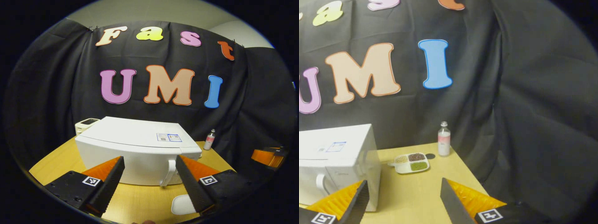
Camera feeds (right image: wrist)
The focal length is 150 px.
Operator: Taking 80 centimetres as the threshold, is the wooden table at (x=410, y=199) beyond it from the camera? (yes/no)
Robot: No.
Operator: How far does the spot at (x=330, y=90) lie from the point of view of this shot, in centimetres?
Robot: 53.6 centimetres.
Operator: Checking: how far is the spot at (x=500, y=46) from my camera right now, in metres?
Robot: 0.778 metres.
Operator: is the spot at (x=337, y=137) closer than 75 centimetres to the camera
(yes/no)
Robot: Yes.
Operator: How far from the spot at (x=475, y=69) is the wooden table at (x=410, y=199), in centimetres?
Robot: 76.9 centimetres.
